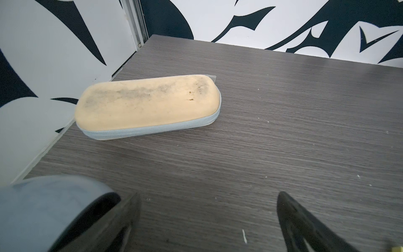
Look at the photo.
**Question:** how far is the tan zip case at <148, 104> off the gripper centerline, left or right (meters)? Answer in JSON. Use signs: + is left.
**Answer:** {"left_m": 0.068}

**Question:** Vertical offset of the tan zip case at <148, 104> w.r.t. gripper axis, tool frame. Answer in meters. Answer in JSON. Positive means down.
**Answer:** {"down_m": -0.028}

**Question:** How much more must the gripper move forward for its fingers to be level with the tan zip case at <148, 104> (meters)? Answer in JSON.
**Answer:** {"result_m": 0.098}

